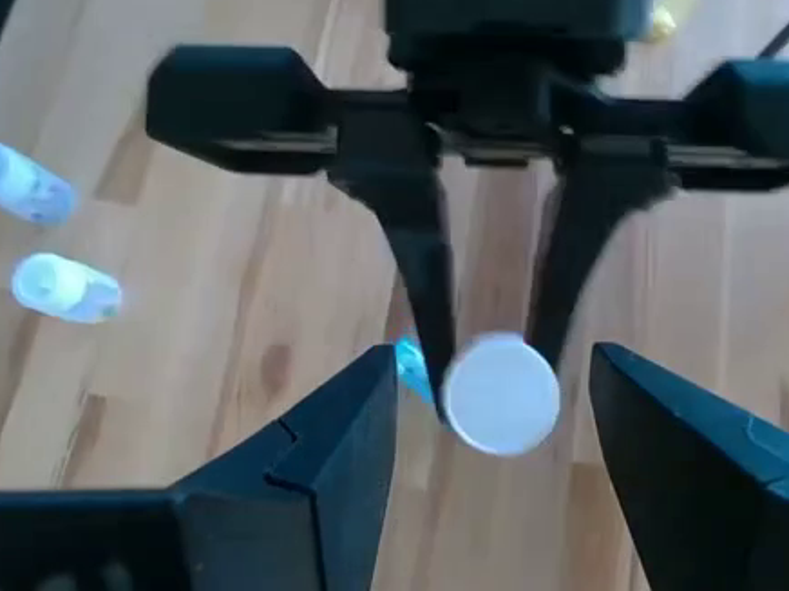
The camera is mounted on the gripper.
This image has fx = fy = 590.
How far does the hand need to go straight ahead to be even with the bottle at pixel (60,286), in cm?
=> ~20.0 cm.
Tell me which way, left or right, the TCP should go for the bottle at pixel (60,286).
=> Left.
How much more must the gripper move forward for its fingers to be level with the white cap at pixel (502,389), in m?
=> ~0.019 m.
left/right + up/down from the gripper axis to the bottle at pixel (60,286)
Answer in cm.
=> Left 22.5 cm, then down 6.7 cm.
